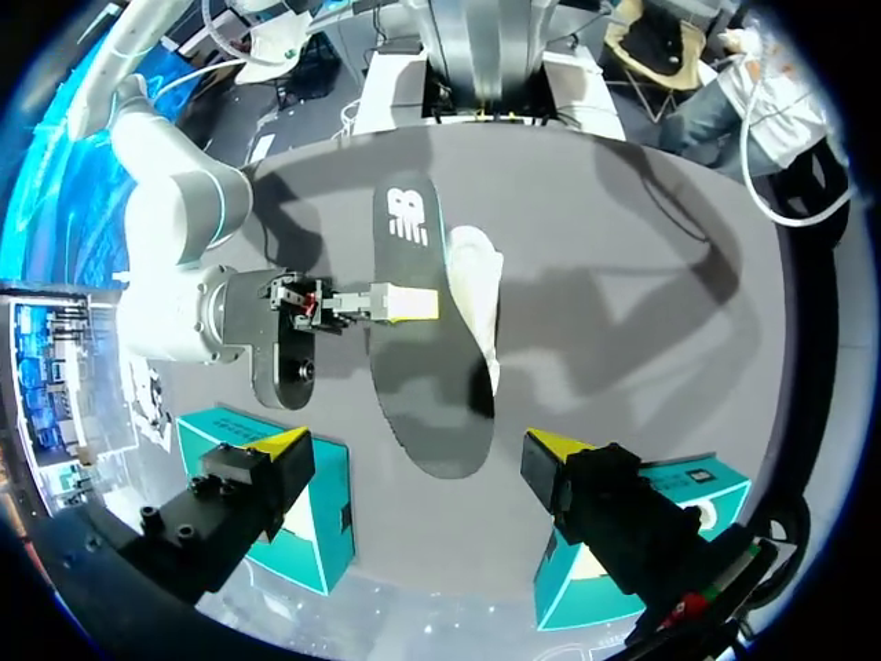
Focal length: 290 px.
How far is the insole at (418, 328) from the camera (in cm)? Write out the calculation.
Actual size: about 7.4 cm
Edge pixels: (369, 343), (462, 316)
Size in the image = sqrt((462 - 369)^2 + (343 - 316)^2) = 97 px
Depth = focal length * actual size / size in the image = 290 * 7.4 / 97 = 22.1 cm
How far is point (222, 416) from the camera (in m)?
0.504
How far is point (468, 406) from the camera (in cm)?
21.2
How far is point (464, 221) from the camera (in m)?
0.450
